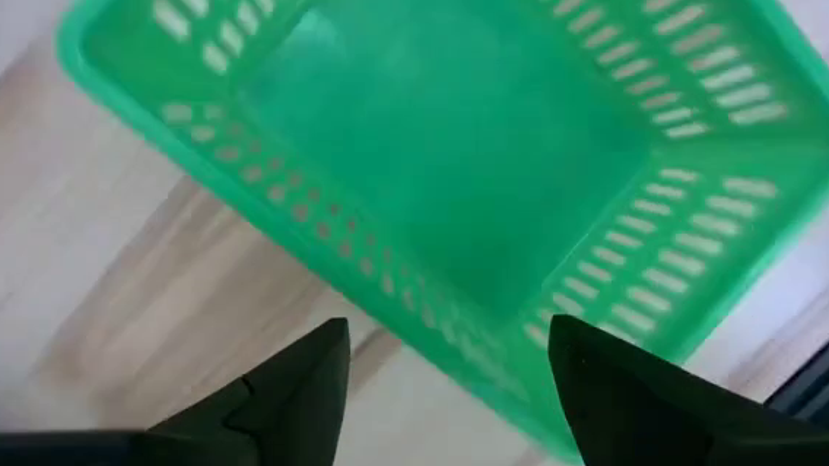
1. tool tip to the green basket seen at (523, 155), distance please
About 8.1 centimeters
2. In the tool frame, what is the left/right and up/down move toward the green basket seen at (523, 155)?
3.0 centimeters to the right, 3.3 centimeters up
